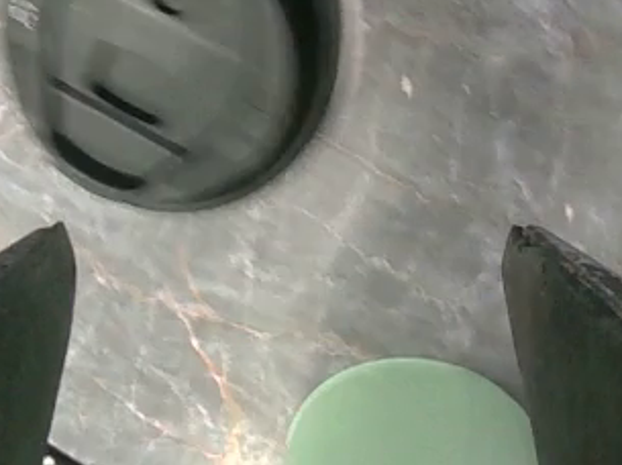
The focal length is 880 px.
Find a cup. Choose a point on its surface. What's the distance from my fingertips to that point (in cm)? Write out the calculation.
Where the fingertips would meet: at (288, 245), depth ≈ 15.0 cm
Cup: at (176, 41), depth ≈ 20.2 cm
Forward = object depth - fingertip depth = 20.2 - 15.0 = 5.2 cm
Right of the fingertips ≈ -2.6 cm
Down from the fingertips ≈ -4.1 cm
Total distance = √(forward² + right² + down²) = √(5.2² + (-2.6)² + (-4.1)²) = 7.1 cm
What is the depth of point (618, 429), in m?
0.097
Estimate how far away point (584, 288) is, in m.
0.112
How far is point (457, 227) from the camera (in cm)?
32.0
